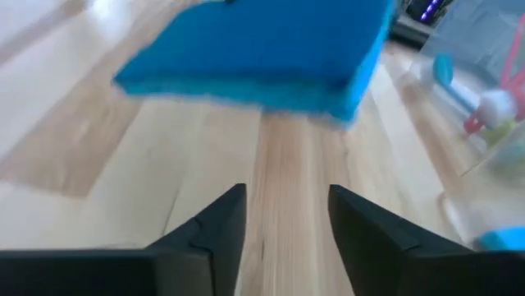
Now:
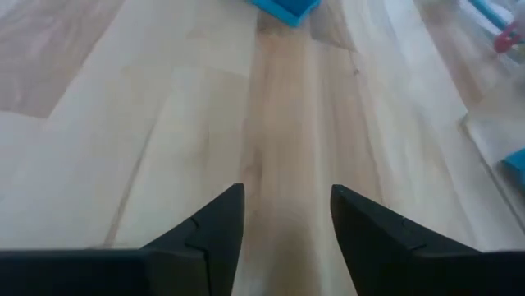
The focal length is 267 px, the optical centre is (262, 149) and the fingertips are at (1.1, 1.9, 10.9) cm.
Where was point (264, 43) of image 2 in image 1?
[266, 124]
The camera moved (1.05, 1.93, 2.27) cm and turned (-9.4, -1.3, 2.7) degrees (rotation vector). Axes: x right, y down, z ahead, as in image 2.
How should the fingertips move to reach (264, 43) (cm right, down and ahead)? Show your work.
In image 1: (266, 124)
Lens distortion: small
With the camera's turn undone = (266, 124) rotated by (9.4, 1.3, -2.7) degrees = (270, 78)
Parallax in y = 78 − 43 = 35 px
Pixels from centre = 78 − 149 = -71 px
Depth = (focal length × move down − pixels from centre × move ahead) / parallax = (267 × 1.93 − (-71) × 2.27) / 35 = (515.31 − (-161.17)) / 35 = 676.48 / 35 = 19.3 cm
Right of the camera = (x − centre x) × depth / focal length = (264 − 262) × 19.3 / 267 = 0.1 cm
Down from the camera = (y − centre y) × depth / focal length = (43 − 149) × 19.3 / 267 = -7.7 cm
Offset = (right, down, depth) − fingertips = (0.1, -7.7, 19.3) − (1.1, 1.9, 10.9) = (-1.0, -9.6, 8.4) cm
Would the fingertips close on that exact spot? no
